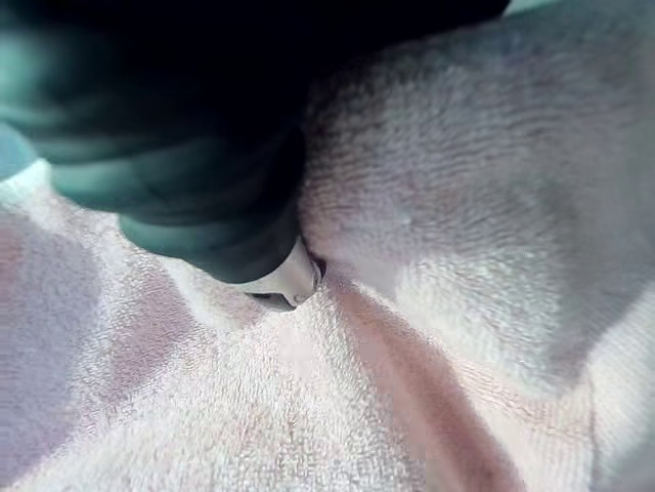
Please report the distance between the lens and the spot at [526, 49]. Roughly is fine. 7cm.
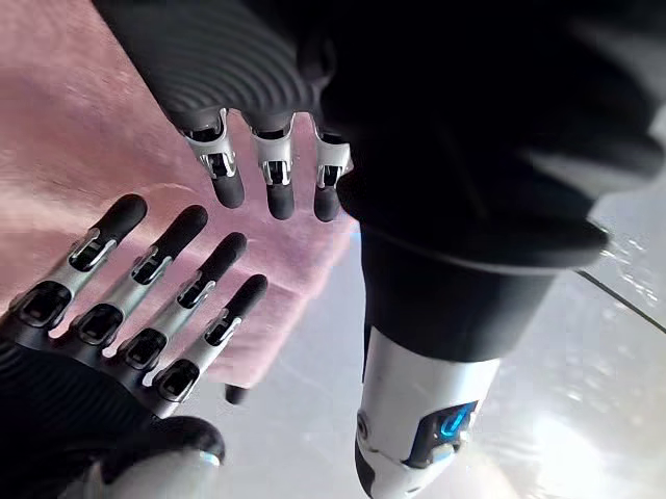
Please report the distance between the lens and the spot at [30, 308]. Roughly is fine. 12cm.
